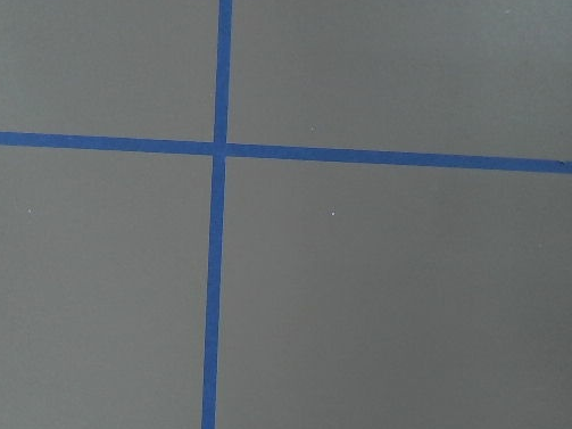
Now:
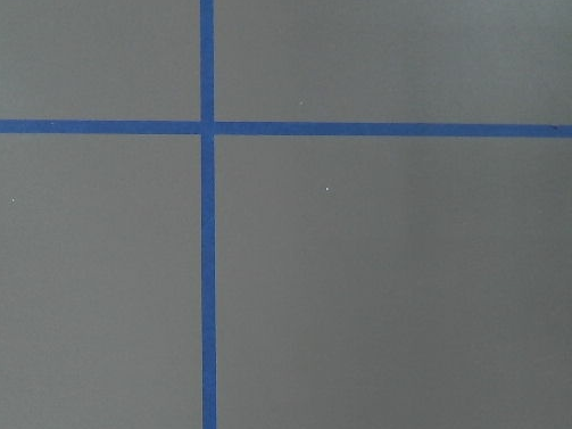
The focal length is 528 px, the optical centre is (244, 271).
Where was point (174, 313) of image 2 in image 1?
[179, 327]
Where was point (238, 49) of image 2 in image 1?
[253, 73]
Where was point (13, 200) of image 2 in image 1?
[29, 211]
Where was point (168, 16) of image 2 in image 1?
[187, 37]
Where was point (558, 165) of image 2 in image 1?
[563, 201]
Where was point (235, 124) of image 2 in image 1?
[247, 147]
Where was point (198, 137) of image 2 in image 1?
[210, 157]
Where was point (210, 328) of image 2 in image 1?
[213, 343]
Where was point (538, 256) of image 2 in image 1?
[536, 289]
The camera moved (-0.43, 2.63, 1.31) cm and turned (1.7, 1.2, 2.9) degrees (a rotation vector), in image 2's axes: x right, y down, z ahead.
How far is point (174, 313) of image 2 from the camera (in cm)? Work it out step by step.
Same point in image 1: (179, 327)
Lens distortion: small
Corrected for the turn = (179, 327) rotated by (-1.7, -1.2, -2.9) degrees = (171, 347)
Disparity in y = 347 - 313 = 34 px
Pixels from centre = 347 - 271 = 76 px
Depth = (focal length * move down - pixels from centre * move ahead) / disparity = (528 * 2.63 - 76 * 1.31) / 34 = (1388.64 - 99.56) / 34 = 1289.08 / 34 = 37.9 cm
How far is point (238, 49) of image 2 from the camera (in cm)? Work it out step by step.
Same point in image 1: (253, 73)
Lens distortion: small
Corrected for the turn = (253, 73) rotated by (-1.7, -1.2, -2.9) degrees = (232, 91)
Disparity in y = 91 - 49 = 42 px
Pixels from centre = 91 - 271 = -180 px
Depth = (focal length * move down - pixels from centre * move ahead) / disparity = (528 * 2.63 - (-180) * 1.31) / 42 = (1388.64 - (-235.8)) / 42 = 1624.44 / 42 = 38.7 cm
